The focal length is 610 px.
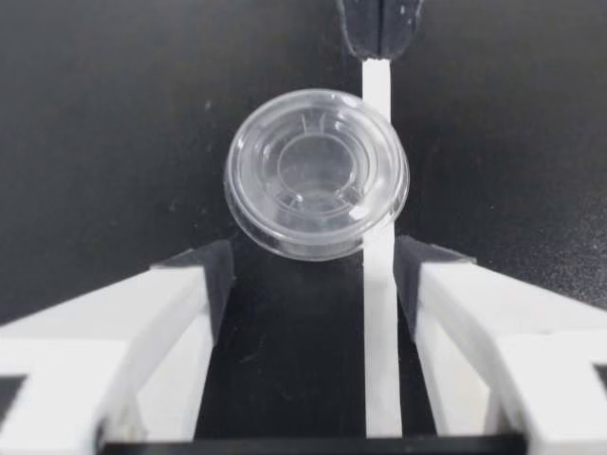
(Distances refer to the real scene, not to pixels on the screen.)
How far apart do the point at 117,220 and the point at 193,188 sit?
2.3 centimetres

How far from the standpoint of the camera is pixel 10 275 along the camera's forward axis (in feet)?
0.547

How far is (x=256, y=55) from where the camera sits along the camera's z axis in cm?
19.4

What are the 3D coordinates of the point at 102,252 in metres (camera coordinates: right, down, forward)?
(-0.061, 0.008, 0.169)

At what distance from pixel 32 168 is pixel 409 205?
0.366ft

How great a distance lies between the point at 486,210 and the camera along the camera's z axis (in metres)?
0.170

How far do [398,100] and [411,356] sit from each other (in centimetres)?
7.8

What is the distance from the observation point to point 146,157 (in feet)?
0.591

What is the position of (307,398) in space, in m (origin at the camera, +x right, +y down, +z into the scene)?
(-0.004, 0.044, 0.152)

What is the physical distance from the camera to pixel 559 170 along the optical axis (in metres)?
0.175

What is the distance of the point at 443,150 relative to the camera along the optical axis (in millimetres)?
178

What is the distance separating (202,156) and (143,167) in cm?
1.8

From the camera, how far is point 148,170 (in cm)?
17.9

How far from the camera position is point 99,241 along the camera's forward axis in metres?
0.170

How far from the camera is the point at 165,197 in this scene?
17.5 cm

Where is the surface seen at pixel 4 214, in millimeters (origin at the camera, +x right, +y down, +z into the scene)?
(-92, -3, 174)

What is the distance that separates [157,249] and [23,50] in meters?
0.088

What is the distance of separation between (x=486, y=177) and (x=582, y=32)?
2.50 inches
